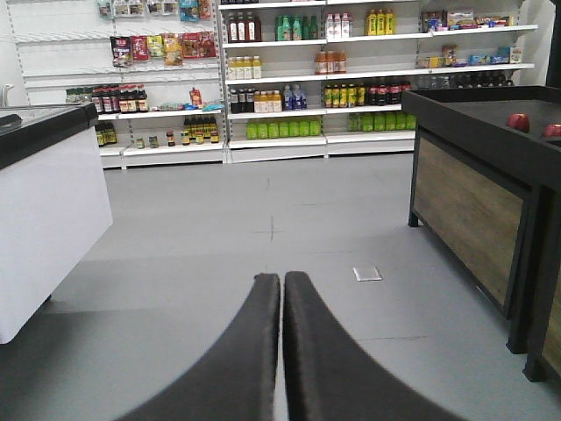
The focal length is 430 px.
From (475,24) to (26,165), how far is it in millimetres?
3970

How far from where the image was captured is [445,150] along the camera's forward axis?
1.931 metres

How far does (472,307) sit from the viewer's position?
5.752 feet

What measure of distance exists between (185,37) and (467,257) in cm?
322.7

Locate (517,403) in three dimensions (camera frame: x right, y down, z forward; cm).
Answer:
(71.2, 61.7, 129.6)

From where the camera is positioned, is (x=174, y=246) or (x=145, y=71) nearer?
(x=174, y=246)

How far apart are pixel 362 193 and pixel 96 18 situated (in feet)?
9.443

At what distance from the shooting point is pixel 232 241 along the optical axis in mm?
2449

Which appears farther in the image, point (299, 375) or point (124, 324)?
point (124, 324)

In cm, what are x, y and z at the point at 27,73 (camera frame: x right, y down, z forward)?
(-233.6, -115.1, 412.2)

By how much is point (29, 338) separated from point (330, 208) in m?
1.795

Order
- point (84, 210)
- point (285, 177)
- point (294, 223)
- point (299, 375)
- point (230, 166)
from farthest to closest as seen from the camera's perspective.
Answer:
point (230, 166), point (285, 177), point (294, 223), point (84, 210), point (299, 375)

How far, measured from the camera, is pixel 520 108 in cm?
197.0

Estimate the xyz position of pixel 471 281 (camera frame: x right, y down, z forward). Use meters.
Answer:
(0.855, 0.376, 1.931)

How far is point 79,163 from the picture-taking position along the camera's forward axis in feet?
5.302

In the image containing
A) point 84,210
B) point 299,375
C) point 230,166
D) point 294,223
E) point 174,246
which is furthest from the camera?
point 230,166

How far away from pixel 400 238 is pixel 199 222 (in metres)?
1.217

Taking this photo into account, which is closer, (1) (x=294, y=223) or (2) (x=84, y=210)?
(2) (x=84, y=210)

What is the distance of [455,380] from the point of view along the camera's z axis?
139.7 cm

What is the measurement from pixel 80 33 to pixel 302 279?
4552 mm

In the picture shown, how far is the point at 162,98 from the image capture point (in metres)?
4.202

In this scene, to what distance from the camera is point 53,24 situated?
399.1cm

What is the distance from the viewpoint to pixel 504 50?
4.096m
